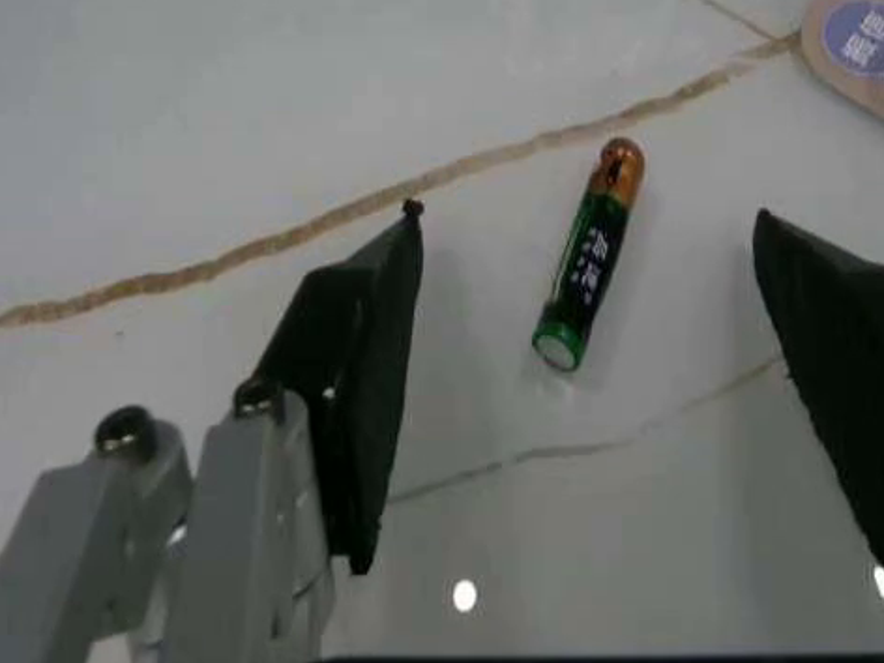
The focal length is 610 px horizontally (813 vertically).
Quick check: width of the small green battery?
approximately 0.01 meters
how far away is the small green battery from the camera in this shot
approximately 0.12 meters
